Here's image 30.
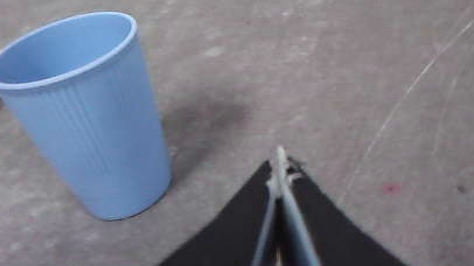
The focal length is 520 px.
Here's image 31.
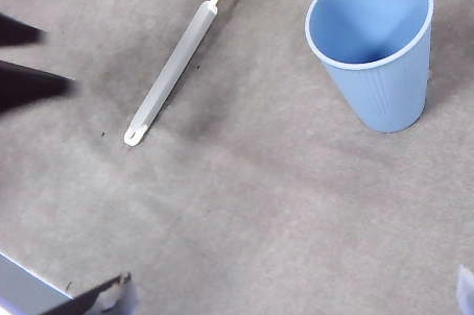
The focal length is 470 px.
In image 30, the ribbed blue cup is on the left.
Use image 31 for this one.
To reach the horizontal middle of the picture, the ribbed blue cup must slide left.
